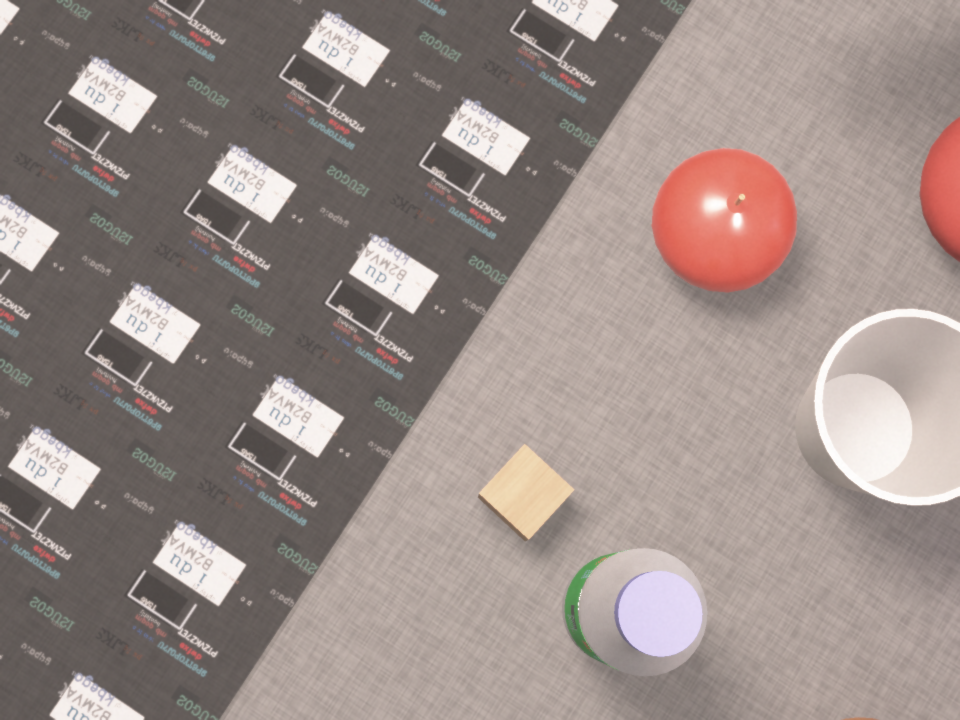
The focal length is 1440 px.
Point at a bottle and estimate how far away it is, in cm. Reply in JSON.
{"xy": [636, 611], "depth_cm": 51.3}
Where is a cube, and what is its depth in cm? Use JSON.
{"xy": [525, 493], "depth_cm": 62.4}
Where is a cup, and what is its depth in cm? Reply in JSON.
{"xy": [888, 409], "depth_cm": 66.0}
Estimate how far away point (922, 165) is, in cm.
68.3
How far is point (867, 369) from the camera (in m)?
0.655
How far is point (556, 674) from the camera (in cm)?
64.1
